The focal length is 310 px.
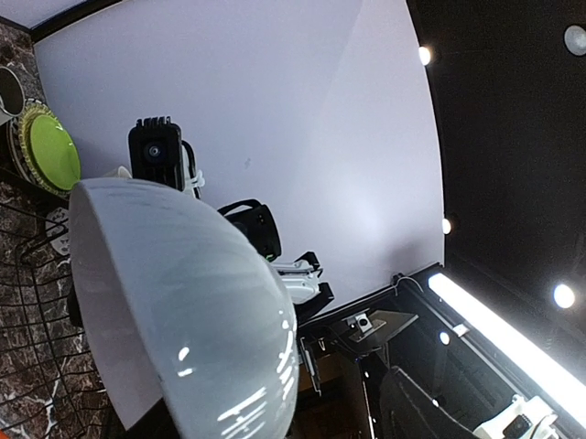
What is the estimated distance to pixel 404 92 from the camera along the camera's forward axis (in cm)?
76.1

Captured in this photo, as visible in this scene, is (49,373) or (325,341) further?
(325,341)

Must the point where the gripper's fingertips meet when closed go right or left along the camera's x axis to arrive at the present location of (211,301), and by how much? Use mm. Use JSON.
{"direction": "left", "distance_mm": 18}

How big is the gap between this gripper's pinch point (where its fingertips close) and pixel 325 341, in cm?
89.1

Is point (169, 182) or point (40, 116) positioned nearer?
point (169, 182)

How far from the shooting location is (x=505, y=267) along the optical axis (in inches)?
88.18

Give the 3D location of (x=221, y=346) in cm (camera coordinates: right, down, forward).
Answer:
(-1.3, 2.6, 6.1)

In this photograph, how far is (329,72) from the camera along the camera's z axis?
0.705 metres

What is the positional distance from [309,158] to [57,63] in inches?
26.66

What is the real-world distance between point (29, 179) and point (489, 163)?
2726 mm

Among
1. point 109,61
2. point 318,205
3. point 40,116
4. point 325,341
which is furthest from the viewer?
point 325,341

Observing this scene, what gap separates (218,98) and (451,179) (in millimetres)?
2576

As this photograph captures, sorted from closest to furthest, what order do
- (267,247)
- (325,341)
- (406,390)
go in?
(406,390) < (267,247) < (325,341)

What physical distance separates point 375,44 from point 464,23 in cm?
189.7

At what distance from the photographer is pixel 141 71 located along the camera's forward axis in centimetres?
61.1

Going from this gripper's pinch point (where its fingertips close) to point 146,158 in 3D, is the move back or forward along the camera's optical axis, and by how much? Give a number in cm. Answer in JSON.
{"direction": "forward", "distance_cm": 10.1}

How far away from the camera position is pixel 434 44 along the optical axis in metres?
2.181

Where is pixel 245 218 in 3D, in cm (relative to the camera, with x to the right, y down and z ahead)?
(-3.8, -0.2, 30.4)

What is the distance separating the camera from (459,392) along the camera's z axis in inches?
123.75

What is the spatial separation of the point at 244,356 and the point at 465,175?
2876mm

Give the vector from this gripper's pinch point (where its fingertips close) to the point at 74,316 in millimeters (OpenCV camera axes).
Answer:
(-105, -7, 33)

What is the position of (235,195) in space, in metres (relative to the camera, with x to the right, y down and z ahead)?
(-0.118, -0.061, 0.748)

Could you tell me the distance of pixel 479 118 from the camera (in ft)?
6.789

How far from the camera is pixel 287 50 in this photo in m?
0.670

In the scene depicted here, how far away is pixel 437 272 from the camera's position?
84.2cm

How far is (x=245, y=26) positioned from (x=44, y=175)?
53.3 centimetres

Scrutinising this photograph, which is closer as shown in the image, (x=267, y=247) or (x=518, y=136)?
(x=267, y=247)
